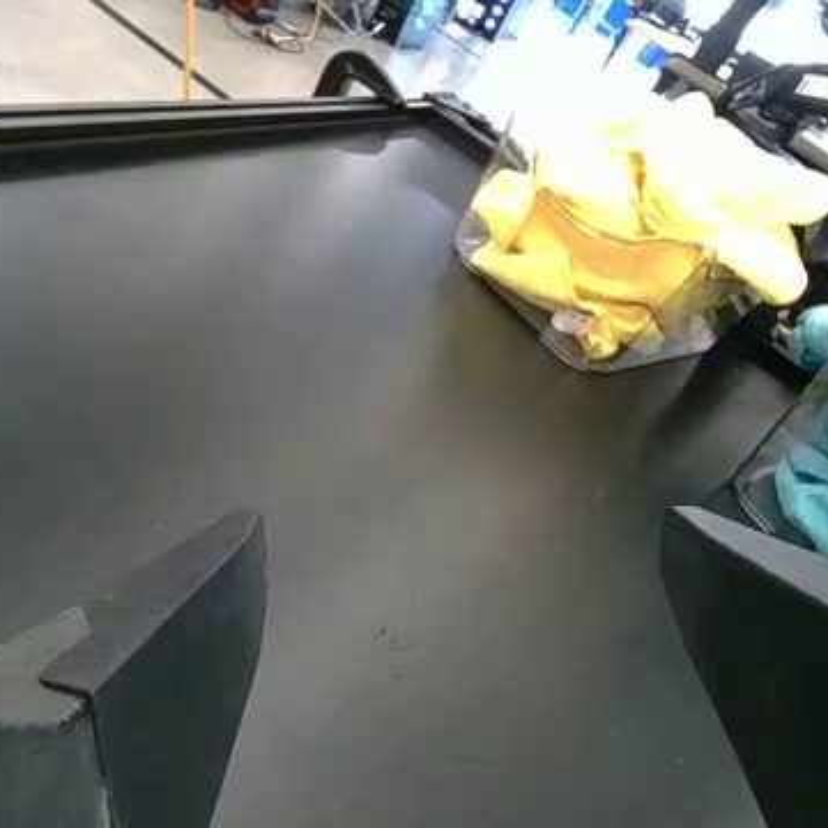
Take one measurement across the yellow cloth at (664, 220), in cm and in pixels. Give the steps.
Actual size ≈ 22.0 cm
Edges: (497, 278), (810, 170)
Size in the image = √((810 − 497)² + (278 − 170)²) = 331 px
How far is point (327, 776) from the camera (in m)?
0.217
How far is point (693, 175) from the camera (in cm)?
44.3
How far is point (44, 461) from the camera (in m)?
0.253
